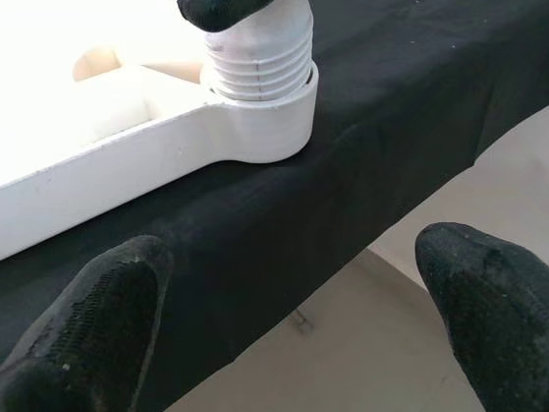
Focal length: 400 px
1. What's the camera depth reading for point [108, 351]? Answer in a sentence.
It's about 6.7 cm away.
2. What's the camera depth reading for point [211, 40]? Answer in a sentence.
It's about 17.4 cm away.
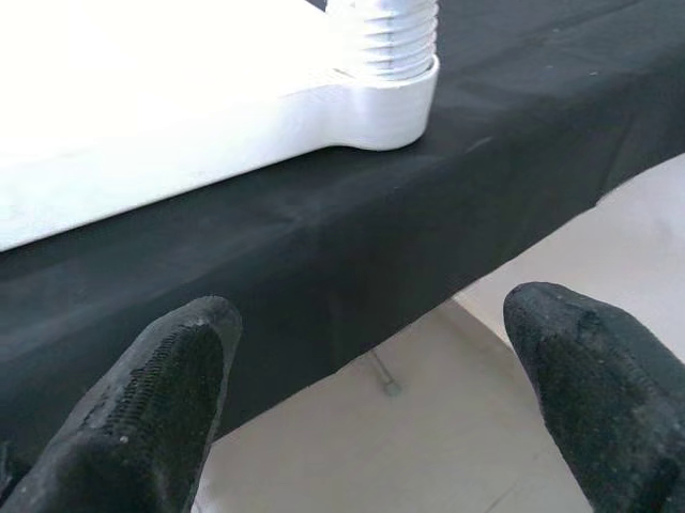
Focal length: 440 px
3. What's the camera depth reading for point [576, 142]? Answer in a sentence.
It's about 32.1 cm away.
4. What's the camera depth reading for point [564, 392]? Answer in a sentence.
It's about 7.9 cm away.
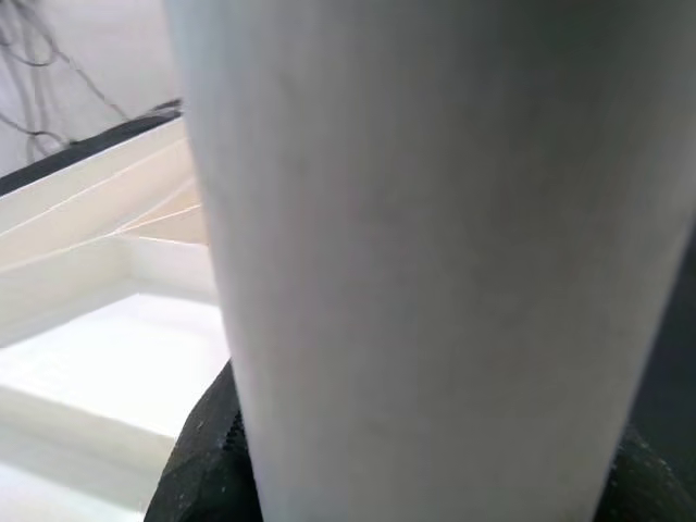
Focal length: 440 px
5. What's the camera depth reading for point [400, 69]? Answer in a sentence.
It's about 4.0 cm away.
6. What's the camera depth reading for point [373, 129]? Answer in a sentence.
It's about 4.2 cm away.
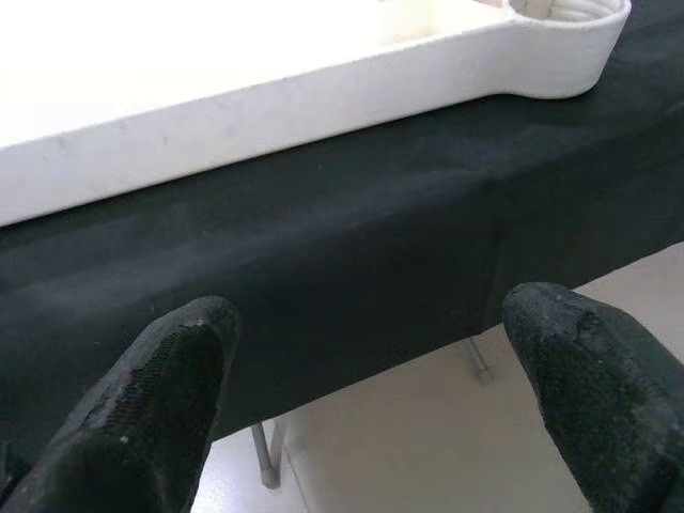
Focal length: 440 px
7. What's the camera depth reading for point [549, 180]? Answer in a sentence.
It's about 21.9 cm away.
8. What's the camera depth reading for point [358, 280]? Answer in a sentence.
It's about 20.8 cm away.
